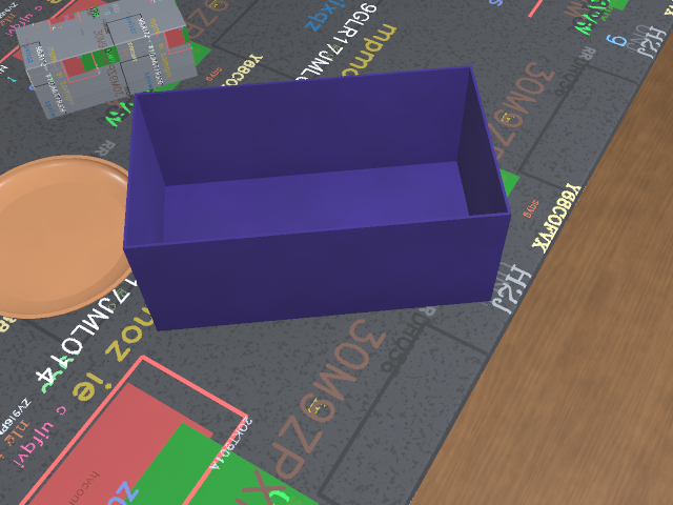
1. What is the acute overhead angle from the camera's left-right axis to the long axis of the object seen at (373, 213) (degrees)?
5 deg.
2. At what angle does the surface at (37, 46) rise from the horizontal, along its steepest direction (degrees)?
0 deg.
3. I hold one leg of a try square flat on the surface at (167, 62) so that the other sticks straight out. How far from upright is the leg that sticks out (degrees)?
90 deg.
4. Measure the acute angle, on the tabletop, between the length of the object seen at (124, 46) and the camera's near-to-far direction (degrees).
70 deg.
